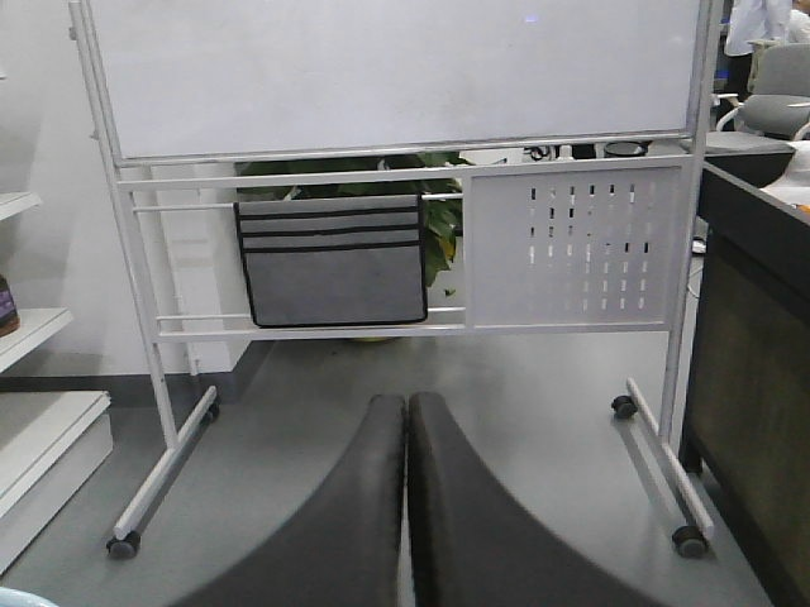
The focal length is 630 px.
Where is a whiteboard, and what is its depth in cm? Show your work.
Pixel: (206, 76)
Edge pixels: (100, 79), (691, 79)
Size in the image = 691 - 100 = 591 px
Actual size ~ 115.2 cm
Distance from the camera = focal length * actual size / size in the image = 630 * 115.2 / 591 = 122.8 cm
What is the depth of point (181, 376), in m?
1.92
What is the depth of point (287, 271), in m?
1.38
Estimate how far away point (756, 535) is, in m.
1.16
